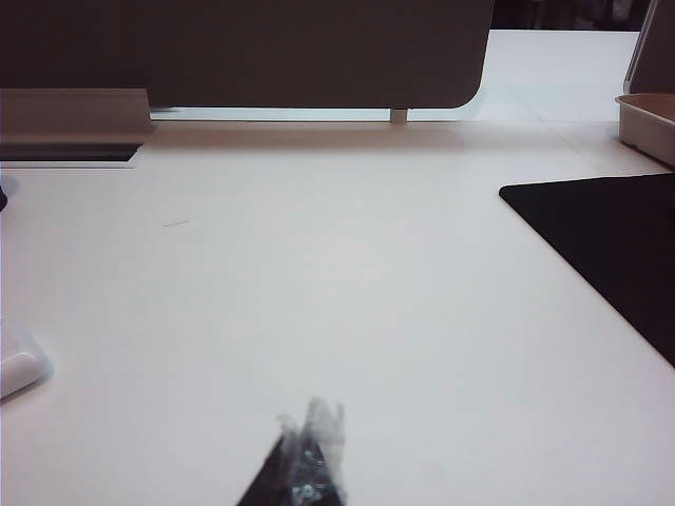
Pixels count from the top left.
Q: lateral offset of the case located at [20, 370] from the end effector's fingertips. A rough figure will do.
Roughly 0.17 m left for the case located at [20, 370].
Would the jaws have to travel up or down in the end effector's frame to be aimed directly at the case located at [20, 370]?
To aim directly at the case located at [20, 370], the end effector must shift, in its own frame, down.
